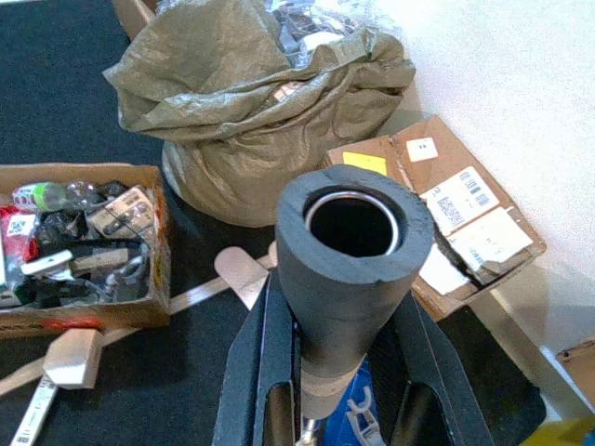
Q: Taking depth into account, what's the distance between the point at (559, 91) and the point at (470, 418)?
A: 105.4 centimetres
B: 72.4 centimetres
A: B
Q: How distant is the point at (589, 196) from the point at (321, 60)?
A: 53.5 centimetres
B: 24.0 centimetres
C: 16.0 centimetres
D: 35.8 centimetres
A: A
Q: I want to know how far the point at (559, 91) is from the camera.
A: 61.6 centimetres
B: 300.7 centimetres
C: 177.2 centimetres
D: 104.4 centimetres
A: A
Q: For this image, determine the depth of the point at (470, 418).
A: 4.5 centimetres
B: 14.3 centimetres
C: 6.6 centimetres
D: 9.7 centimetres
A: C
Q: How far is the point at (244, 56) from where the picture was taken?
A: 74.7 centimetres
B: 136.6 centimetres
C: 40.8 centimetres
A: A
Q: Which has the larger depth value, the point at (589, 196) or the point at (165, 356)?
A: the point at (165, 356)
B: the point at (589, 196)
A: A
Q: I'm trying to figure out if the point at (475, 327) or the point at (321, 60) is closer to the camera. Which?
A: the point at (475, 327)
B: the point at (321, 60)
A: B
Q: what's the real distance the point at (244, 56) to the point at (165, 356)
A: 35.2 centimetres
B: 124.4 centimetres
C: 66.2 centimetres
A: C
